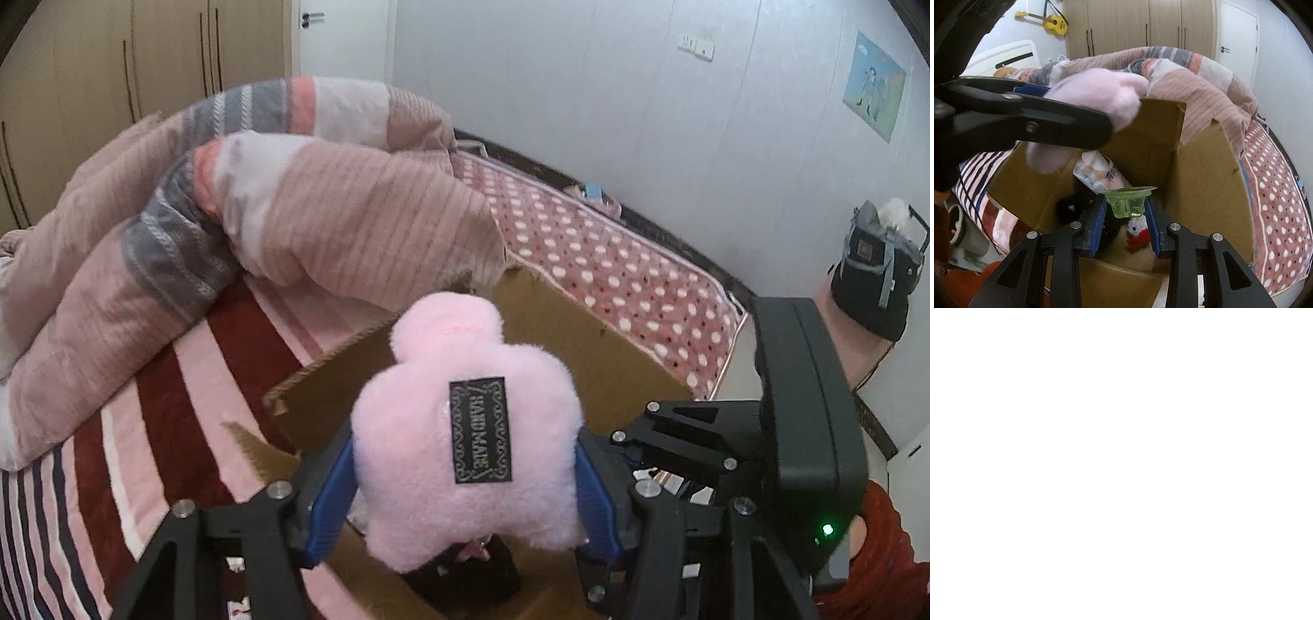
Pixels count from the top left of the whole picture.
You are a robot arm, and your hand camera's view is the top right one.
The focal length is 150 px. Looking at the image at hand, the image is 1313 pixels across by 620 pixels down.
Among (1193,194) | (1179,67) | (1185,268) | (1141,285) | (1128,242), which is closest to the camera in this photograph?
(1185,268)

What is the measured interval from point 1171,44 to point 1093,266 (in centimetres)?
213.4

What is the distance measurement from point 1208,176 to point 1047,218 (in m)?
0.172

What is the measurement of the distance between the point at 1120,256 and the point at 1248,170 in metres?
0.367

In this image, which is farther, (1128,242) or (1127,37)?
(1127,37)

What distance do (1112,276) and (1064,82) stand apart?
5.66 inches

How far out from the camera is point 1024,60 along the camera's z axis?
3.320 feet

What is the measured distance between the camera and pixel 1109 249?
0.196 meters

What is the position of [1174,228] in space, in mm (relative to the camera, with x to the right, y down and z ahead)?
(29, 37, 72)

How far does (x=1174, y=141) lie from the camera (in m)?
0.176

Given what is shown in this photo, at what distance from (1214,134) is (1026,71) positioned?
108.3cm

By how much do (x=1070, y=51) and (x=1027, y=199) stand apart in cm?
249.7

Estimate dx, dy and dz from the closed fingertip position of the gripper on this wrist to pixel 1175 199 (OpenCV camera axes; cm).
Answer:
(5.6, 0.4, 1.9)

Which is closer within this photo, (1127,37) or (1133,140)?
(1133,140)

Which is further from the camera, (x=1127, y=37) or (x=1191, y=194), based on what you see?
(x=1127, y=37)

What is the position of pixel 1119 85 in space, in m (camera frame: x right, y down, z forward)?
(-0.002, -0.041, 0.071)

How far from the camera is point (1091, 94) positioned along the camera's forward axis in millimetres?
60

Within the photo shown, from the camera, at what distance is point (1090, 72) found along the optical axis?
6.7 cm

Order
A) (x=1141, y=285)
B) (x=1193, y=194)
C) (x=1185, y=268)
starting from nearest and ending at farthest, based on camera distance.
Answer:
(x=1185, y=268) < (x=1141, y=285) < (x=1193, y=194)

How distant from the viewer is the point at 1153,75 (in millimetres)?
352

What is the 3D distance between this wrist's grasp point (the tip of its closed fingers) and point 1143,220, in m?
0.093

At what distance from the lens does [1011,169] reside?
0.100 m

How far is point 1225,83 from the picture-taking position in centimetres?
39.1

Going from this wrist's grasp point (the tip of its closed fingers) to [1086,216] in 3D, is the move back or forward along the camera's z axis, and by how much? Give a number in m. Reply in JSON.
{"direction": "back", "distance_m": 0.043}

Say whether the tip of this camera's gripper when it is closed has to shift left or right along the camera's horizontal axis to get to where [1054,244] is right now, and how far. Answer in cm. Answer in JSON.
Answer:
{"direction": "left", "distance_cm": 3.8}

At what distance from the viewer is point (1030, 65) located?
3.657 ft

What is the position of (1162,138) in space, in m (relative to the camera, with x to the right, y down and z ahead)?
(0.050, -0.029, 0.178)
